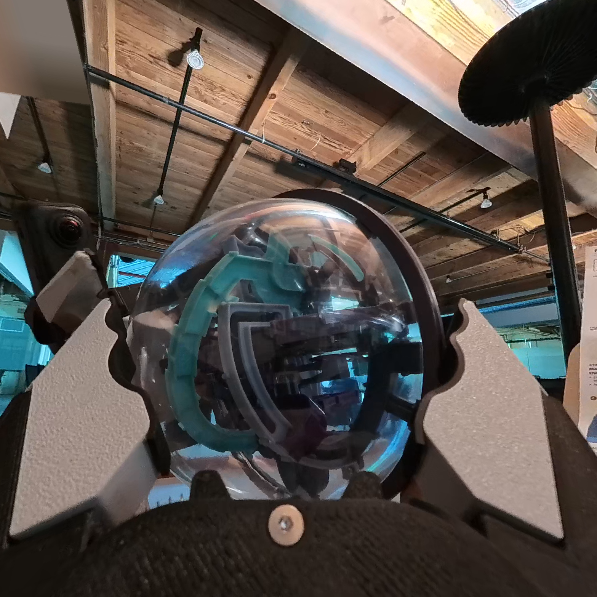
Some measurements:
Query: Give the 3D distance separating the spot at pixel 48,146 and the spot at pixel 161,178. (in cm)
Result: 122 cm.
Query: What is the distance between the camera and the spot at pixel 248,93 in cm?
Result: 290 cm.
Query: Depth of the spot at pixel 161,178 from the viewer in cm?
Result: 406 cm.
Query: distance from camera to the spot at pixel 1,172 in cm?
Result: 379 cm.
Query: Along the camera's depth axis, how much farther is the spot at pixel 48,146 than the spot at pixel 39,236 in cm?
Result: 328 cm.
